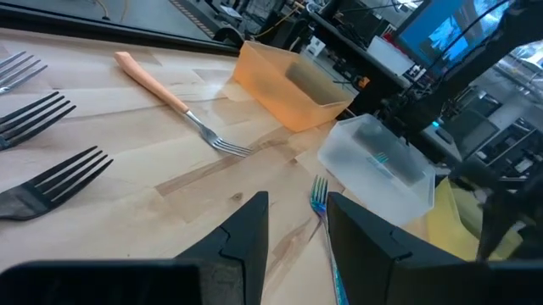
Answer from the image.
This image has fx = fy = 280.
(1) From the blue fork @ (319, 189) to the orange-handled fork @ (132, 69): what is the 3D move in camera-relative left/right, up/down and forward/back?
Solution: Left 0.232 m, up 0.151 m and back 0.059 m
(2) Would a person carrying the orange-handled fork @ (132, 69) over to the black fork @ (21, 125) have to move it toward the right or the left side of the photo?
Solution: Left
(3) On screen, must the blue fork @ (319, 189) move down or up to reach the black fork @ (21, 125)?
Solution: Up
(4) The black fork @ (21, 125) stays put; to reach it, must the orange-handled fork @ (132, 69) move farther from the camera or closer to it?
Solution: Closer
